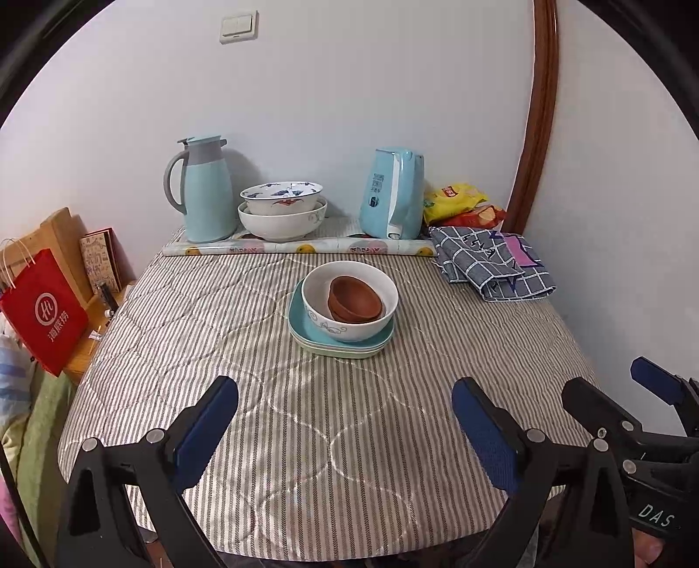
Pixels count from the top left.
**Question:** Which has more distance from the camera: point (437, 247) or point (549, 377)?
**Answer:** Point (437, 247).

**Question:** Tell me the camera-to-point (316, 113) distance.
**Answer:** About 50.6cm.

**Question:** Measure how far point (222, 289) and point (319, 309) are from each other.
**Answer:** About 20.9cm.

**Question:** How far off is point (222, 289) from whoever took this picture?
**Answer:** About 43.4cm.

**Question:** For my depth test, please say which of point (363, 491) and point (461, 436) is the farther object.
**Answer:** Point (461, 436).

